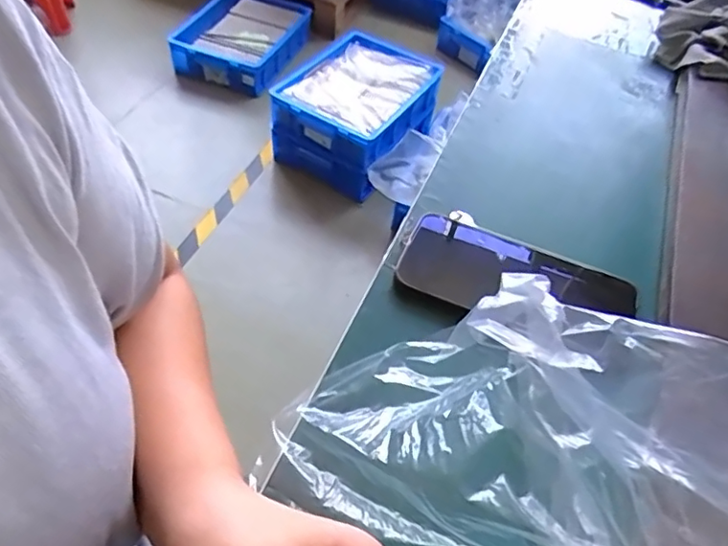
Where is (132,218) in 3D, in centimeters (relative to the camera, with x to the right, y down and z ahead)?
(-12.1, -2.8, 30.4)

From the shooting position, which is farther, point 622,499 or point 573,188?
point 573,188

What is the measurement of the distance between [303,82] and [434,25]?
2.653 feet

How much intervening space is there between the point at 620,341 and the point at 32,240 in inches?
9.31

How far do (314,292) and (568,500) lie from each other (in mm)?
1124

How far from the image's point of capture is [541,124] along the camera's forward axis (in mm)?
536

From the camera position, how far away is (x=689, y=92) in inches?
22.61

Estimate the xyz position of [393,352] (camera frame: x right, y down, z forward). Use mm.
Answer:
(17, 47, 342)

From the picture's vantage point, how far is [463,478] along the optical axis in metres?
0.261

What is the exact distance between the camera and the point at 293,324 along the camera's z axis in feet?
4.193

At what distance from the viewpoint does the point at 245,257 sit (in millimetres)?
1453

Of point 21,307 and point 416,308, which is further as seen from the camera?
point 416,308

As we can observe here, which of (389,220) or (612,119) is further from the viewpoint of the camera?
(389,220)

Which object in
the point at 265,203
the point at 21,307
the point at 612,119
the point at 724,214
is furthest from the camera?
the point at 265,203

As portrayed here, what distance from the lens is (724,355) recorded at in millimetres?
229

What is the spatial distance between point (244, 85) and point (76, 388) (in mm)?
1722

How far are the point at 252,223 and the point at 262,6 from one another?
900mm

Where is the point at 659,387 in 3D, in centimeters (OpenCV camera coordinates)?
(12.3, 4.8, 24.2)

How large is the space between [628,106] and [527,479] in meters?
0.446

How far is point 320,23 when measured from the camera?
6.836 ft

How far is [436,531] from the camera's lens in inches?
11.30

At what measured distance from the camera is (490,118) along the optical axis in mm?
543

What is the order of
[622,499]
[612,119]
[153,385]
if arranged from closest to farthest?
[622,499]
[153,385]
[612,119]
